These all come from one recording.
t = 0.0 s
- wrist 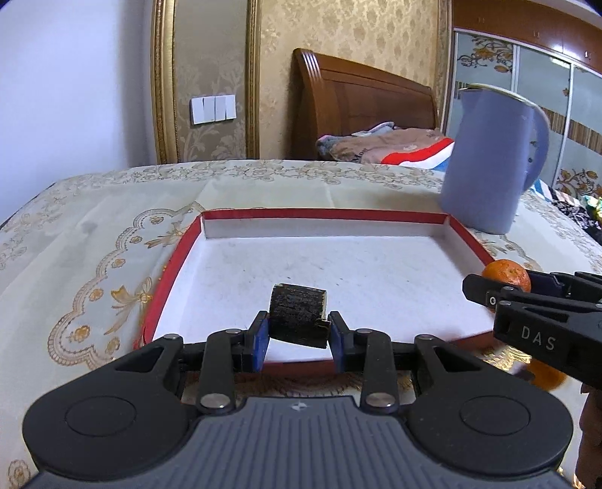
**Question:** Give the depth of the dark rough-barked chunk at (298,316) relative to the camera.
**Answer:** Roughly 141 millimetres.

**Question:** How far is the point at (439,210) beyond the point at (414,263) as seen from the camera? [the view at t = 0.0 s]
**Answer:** Roughly 135 millimetres farther from the camera.

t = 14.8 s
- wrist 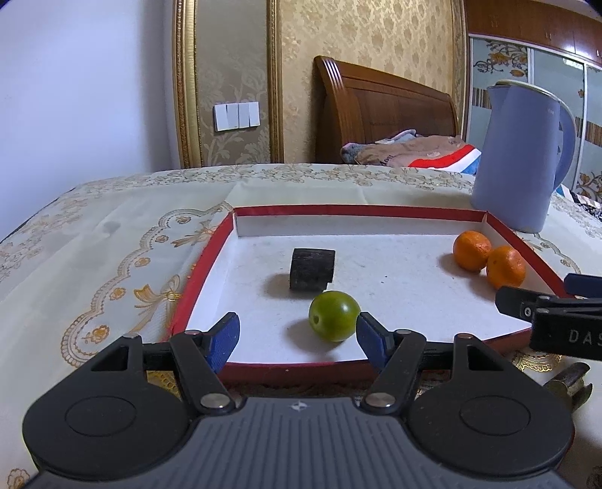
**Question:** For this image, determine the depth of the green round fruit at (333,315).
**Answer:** Close to 171 millimetres.

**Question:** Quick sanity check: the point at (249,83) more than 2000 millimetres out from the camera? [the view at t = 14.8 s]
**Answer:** no

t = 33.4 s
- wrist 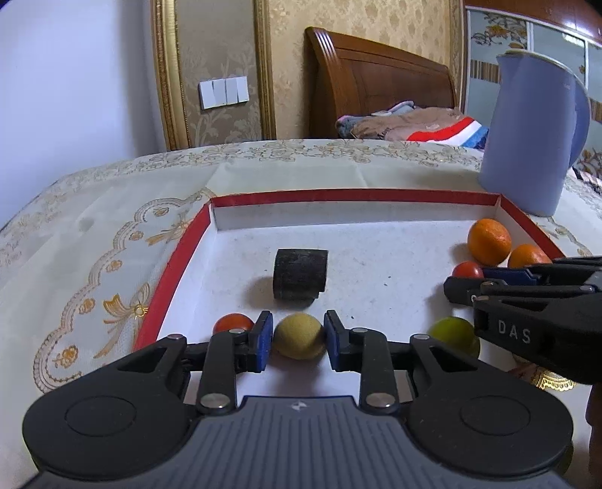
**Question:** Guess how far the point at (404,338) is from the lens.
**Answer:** The point at (404,338) sits about 162 millimetres away.

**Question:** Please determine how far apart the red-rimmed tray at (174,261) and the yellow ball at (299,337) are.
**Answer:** Looks like 102 millimetres.

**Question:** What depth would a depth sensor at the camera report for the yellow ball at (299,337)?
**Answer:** About 137 millimetres.

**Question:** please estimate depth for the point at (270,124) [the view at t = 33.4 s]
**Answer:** Somewhere near 952 millimetres.

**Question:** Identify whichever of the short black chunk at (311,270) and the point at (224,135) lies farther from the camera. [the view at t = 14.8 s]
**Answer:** The point at (224,135) is farther.

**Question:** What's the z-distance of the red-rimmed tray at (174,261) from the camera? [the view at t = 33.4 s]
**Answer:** 181 millimetres.

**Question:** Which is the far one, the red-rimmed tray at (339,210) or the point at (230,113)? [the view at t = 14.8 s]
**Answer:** The point at (230,113) is the farther one.

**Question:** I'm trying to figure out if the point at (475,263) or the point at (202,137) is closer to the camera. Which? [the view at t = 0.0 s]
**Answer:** Going with the point at (475,263).

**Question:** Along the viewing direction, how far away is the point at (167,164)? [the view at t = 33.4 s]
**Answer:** It's roughly 455 millimetres from the lens.

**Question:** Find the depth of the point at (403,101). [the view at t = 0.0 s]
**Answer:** The depth is 1665 millimetres.

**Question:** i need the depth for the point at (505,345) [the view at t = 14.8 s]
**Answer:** 145 millimetres or so.

